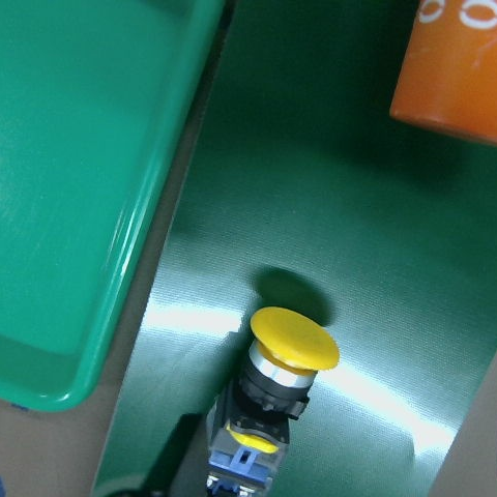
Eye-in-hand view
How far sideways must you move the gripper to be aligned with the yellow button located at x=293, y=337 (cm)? left by 2 cm
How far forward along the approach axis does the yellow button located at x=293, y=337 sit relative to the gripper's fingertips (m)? 0.03 m
